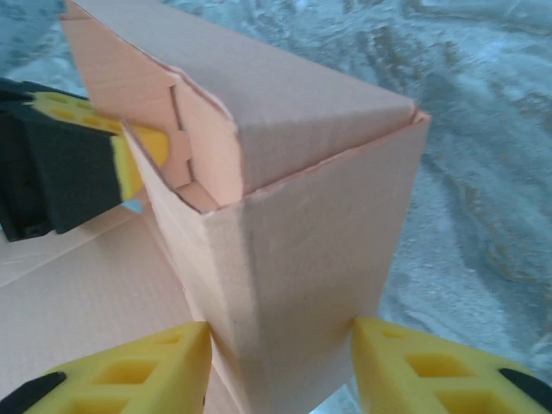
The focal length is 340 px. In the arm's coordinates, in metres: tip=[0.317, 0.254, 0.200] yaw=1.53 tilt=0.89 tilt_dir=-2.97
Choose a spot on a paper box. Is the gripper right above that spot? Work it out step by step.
Paper box: at (280, 193)
Going straight down, the gripper lands at: (280, 334)
Gap right in the picture ≈ 0.014 m
Gap up in the picture ≈ 0.018 m
Picture right, in the arm's axes = (cos(yaw), sin(yaw)) = (cos(1.53), sin(1.53)) = (0.041, 0.999)
Picture up, in the arm's axes = (-sin(yaw), cos(yaw)) = (-0.999, 0.041)
Move = gap right × picture right + gap up × picture up = 0.014 × (0.041, 0.999) + 0.018 × (-0.999, 0.041) = (-0.017, 0.015) m
Target = tip + move = (0.317, 0.254) + (-0.017, 0.015) = (0.300, 0.269) m
Distance to move = √((-0.017)² + 0.015²) = 0.023 m
Lined up (within 0.02 m)? 0.023 ≥ 0.02, so no
